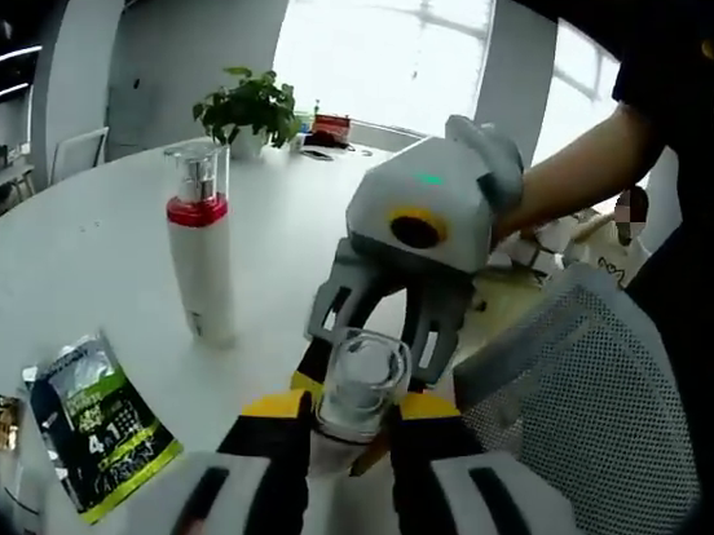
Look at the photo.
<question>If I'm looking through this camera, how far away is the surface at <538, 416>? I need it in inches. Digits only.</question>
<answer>6.5</answer>
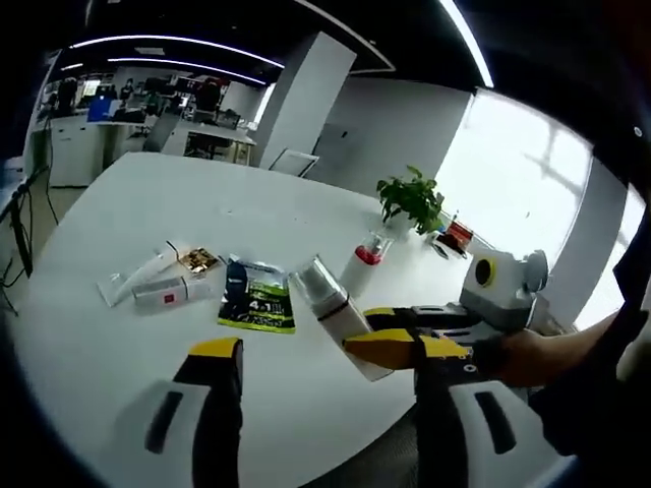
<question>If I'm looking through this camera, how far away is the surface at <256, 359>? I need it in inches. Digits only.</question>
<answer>9.4</answer>
